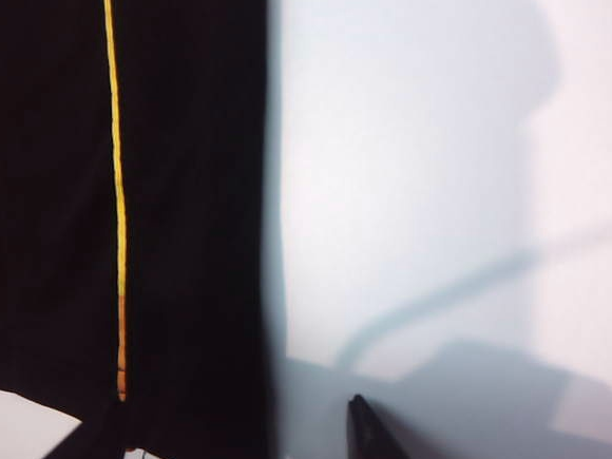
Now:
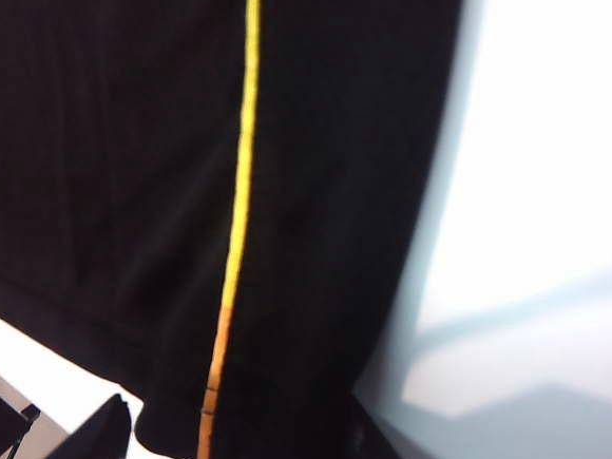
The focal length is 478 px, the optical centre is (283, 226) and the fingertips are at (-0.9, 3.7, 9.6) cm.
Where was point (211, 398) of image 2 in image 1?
[121, 378]
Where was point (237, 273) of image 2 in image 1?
[125, 264]
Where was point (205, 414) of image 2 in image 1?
[120, 393]
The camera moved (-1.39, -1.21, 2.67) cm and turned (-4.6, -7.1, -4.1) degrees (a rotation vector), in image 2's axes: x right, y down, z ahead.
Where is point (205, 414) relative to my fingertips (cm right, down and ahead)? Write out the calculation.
Match in image 1: (120, 393)
Lens distortion: small
Corrected for the turn = (120, 393) rotated by (4.6, 7.1, 4.1) degrees = (177, 337)
Parallax in y = 337 - 414 = -77 px
Pixels from centre = 337 - 226 = 111 px
Depth = (focal length * move down - pixels from centre * move ahead) / parallax = (478 * (-1.21) - 111 * 2.67) / (-77) = (-578.38 - 296.37) / (-77) = -874.75 / (-77) = 11.4 cm
Right of the camera = (x - centre x) * depth / focal length = (205 - 283) * 11.4 / 478 = -1.9 cm
Down from the camera = (y - centre y) * depth / focal length = (414 - 226) * 11.4 / 478 = 4.5 cm
Offset = (right, down, depth) - fingertips = (-1.9, 4.5, 11.4) - (-0.9, 3.7, 9.6) = (-1.0, 0.8, 1.8) cm
Would closing now pinch that exact spot? maybe
